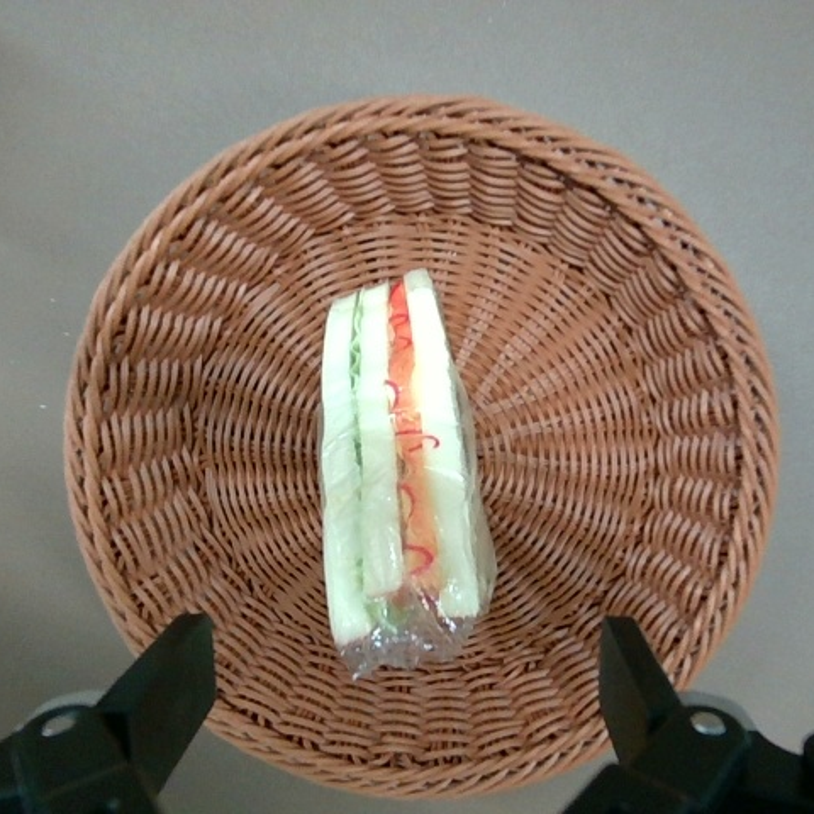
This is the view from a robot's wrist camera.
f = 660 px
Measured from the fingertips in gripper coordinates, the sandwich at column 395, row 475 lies 0.4 inches left, 0.9 inches up and 2.4 inches forward.
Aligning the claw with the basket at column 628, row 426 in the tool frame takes 3.6 inches right and 0.9 inches up.
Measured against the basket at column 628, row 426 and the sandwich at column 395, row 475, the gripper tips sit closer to the sandwich.
